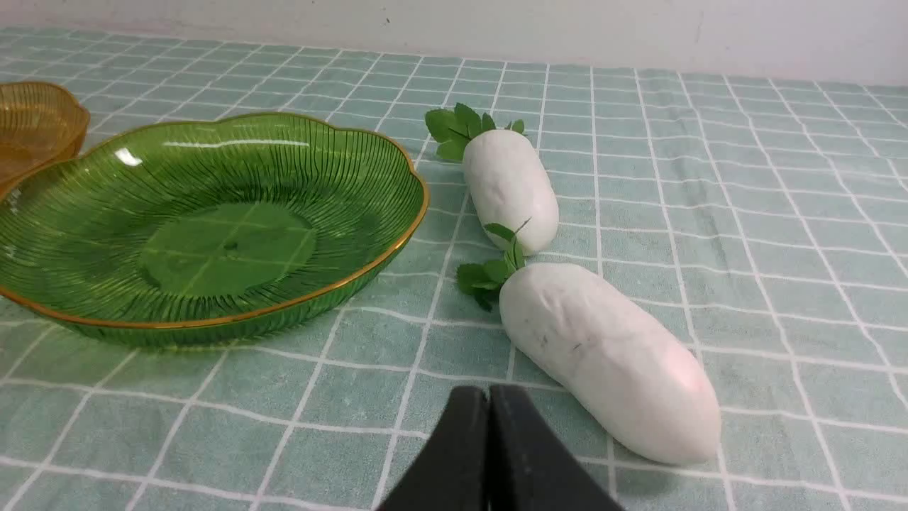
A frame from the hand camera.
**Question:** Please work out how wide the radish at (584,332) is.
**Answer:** roughly 0.050 meters

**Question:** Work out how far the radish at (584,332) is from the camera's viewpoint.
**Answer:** roughly 0.284 meters

